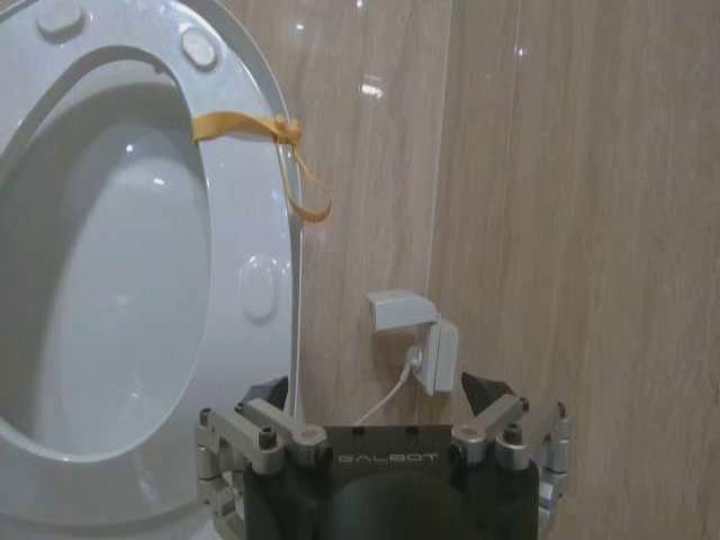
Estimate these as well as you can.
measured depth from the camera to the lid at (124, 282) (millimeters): 391
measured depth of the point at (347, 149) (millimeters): 715
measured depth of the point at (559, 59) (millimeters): 481
